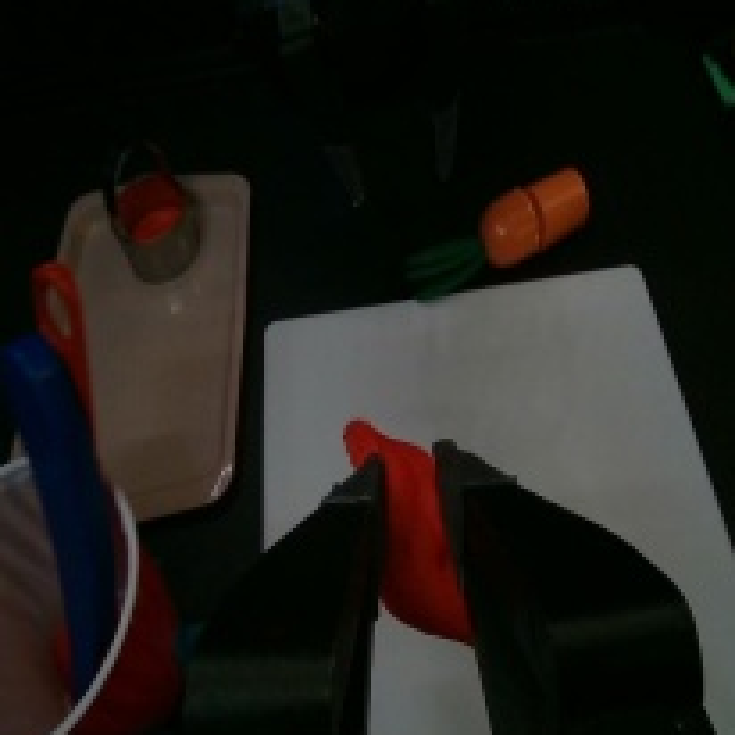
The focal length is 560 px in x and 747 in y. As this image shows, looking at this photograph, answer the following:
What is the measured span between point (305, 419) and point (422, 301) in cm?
9.8

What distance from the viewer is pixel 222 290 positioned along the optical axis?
39.8 centimetres

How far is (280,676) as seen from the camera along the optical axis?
0.070 m

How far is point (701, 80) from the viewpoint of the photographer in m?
0.429

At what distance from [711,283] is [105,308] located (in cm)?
41.8

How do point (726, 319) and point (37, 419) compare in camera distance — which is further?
point (726, 319)

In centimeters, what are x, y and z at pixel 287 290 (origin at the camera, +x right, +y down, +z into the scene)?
(-5.5, -4.0, 39.4)

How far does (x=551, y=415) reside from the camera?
33.9cm

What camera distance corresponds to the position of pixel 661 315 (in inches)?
14.10

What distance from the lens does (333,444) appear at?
1.143 feet

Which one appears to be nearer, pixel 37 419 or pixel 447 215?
pixel 37 419

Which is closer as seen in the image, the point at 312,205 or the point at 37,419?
the point at 37,419

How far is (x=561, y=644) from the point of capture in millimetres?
69

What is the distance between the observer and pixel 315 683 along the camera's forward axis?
0.228 feet

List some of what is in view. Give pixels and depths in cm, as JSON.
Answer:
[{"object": "white mat", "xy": [533, 462], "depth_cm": 33.0}]

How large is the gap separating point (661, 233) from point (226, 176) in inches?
12.52

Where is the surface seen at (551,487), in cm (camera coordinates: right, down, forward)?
(10.9, 5.3, 32.4)

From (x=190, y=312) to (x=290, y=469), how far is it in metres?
0.117
